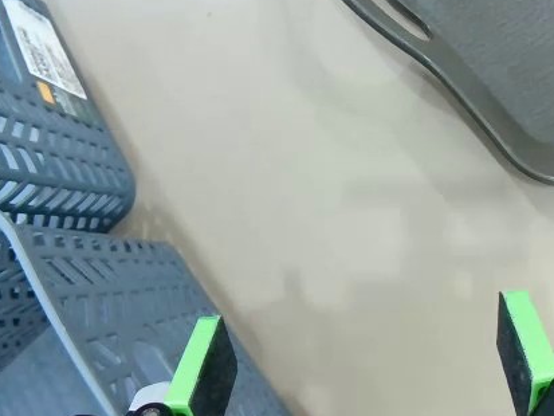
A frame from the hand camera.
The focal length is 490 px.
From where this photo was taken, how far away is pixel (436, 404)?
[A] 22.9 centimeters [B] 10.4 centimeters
A
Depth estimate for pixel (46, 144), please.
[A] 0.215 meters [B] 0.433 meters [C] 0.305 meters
A
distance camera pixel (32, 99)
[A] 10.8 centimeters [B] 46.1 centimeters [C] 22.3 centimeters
C
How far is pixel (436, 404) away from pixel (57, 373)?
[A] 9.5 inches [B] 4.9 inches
A
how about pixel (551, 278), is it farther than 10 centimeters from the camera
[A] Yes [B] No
A
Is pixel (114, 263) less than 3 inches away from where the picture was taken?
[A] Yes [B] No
B
